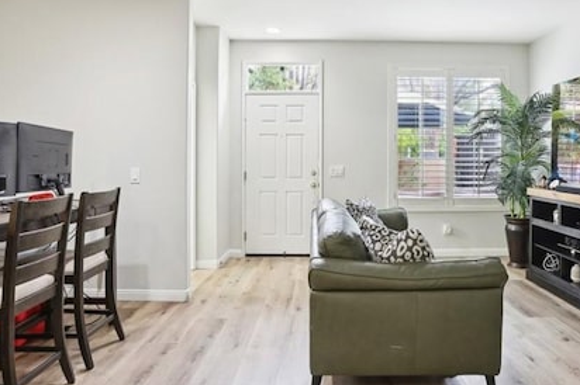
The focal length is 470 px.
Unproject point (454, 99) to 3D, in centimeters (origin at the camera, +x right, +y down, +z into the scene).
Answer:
(198, -113, 548)

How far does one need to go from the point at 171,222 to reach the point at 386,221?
185 centimetres

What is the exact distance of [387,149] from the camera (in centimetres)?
553

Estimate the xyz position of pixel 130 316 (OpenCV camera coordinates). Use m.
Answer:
(-1.17, 0.91, 3.71)

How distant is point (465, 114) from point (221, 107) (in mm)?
2865

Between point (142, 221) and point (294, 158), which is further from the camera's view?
point (294, 158)

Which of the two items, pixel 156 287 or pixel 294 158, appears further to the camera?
pixel 294 158

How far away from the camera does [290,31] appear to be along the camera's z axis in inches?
201

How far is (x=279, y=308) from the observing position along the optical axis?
151 inches

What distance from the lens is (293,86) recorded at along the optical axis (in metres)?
5.65

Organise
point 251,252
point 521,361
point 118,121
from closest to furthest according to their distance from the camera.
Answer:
point 521,361
point 118,121
point 251,252

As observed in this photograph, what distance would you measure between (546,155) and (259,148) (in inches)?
130

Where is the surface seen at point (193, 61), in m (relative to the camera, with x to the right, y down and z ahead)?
(-1.00, -1.39, 4.99)

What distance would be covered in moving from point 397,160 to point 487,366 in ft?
11.9

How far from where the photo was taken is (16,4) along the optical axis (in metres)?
4.05

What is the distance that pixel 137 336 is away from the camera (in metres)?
3.30

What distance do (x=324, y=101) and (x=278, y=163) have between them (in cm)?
92

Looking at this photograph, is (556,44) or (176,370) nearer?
(176,370)

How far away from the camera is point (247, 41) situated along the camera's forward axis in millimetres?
5586

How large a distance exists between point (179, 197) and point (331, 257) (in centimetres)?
211

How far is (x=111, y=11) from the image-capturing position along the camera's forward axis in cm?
395

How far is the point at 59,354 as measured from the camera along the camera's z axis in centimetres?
256

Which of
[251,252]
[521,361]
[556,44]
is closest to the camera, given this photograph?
[521,361]
